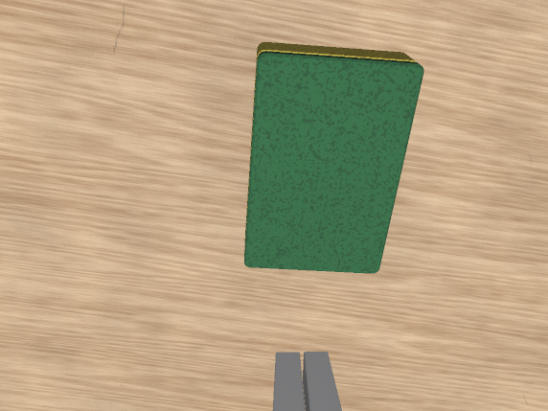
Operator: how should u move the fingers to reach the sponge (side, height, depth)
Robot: Right by 1.9 cm; up by 1.9 cm; forward by 11.0 cm.
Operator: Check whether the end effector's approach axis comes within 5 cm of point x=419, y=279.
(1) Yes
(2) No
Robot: 2
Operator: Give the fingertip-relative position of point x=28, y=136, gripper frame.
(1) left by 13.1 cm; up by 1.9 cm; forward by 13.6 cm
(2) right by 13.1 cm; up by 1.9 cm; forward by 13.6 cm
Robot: 1
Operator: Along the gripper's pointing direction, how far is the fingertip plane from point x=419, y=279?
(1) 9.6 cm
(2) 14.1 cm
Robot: 2
